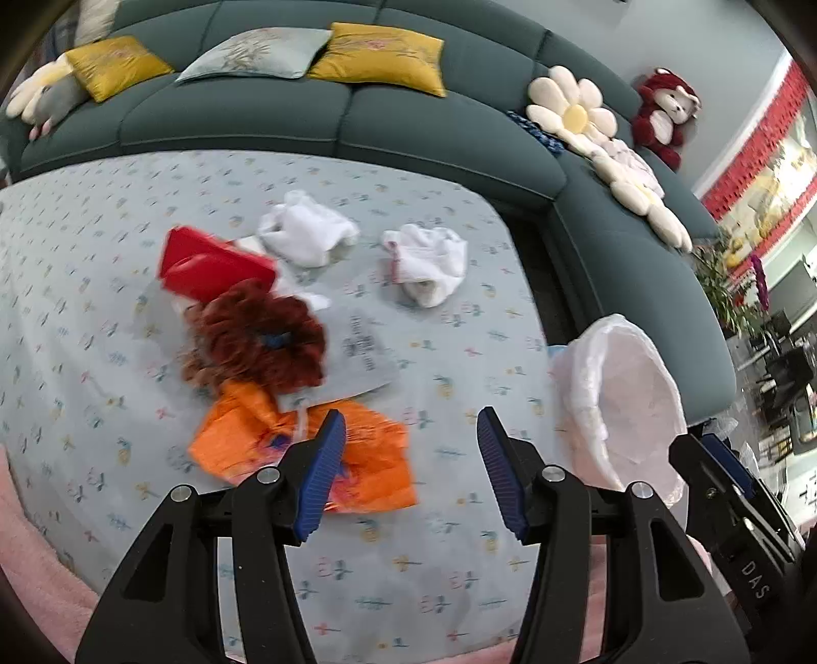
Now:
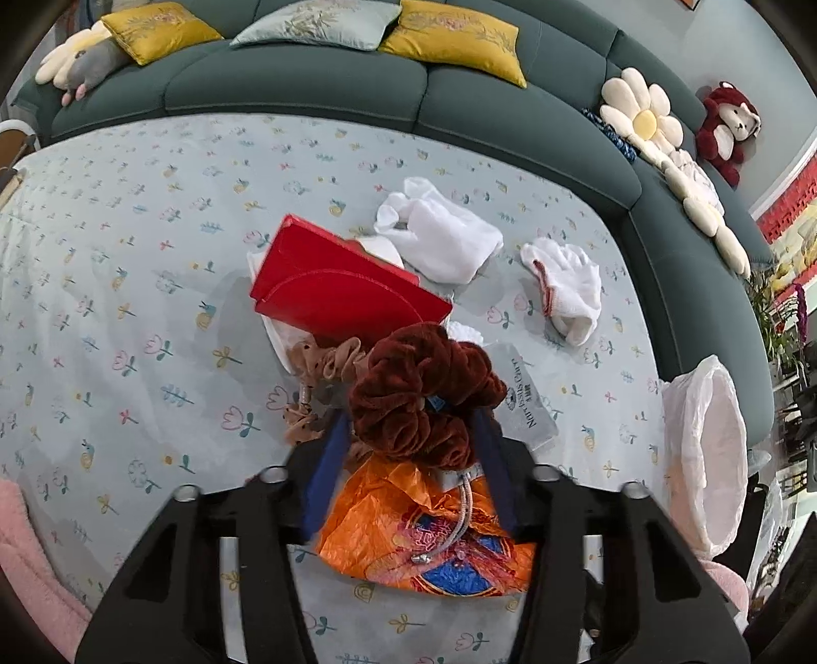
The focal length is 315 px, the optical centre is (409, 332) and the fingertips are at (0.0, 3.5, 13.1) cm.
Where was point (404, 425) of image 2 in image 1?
[228, 344]
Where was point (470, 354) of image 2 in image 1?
[282, 300]
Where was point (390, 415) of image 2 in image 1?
[219, 337]
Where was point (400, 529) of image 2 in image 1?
[255, 446]
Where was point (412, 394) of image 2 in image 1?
[233, 323]
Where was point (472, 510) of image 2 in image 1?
[305, 429]
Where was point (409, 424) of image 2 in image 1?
[233, 344]
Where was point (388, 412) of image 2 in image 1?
[217, 335]
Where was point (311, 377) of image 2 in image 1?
[193, 329]
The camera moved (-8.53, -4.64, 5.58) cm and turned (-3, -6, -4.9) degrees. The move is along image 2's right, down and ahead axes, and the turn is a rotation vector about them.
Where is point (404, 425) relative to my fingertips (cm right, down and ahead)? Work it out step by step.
Same point in image 1: (228, 344)
Lens distortion: too large to triangulate
Depth by eye ≈ 11.6 cm
Right of the camera = (x - centre x) · depth / focal length = (404 - 409) · 11.6 / 315 = -0.2 cm
Down from the camera = (y - centre y) · depth / focal length = (425 - 332) · 11.6 / 315 = 3.4 cm
Offset = (right, down, depth) - fingertips = (-0.2, 3.4, 11.6) - (0.0, 3.5, 13.1) = (-0.2, -0.1, -1.5) cm
Between the fingers? yes
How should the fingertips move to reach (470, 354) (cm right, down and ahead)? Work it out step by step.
Same point in image 1: (282, 300)
Lens distortion: too large to triangulate
Depth by eye ≈ 12.8 cm
Right of the camera = (x - centre x) · depth / focal length = (470 - 409) · 12.8 / 315 = 2.5 cm
Down from the camera = (y - centre y) · depth / focal length = (354 - 332) · 12.8 / 315 = 0.9 cm
Offset = (right, down, depth) - fingertips = (2.5, 0.9, 12.8) - (0.0, 3.5, 13.1) = (2.5, -2.6, -0.3) cm
Between the fingers? no
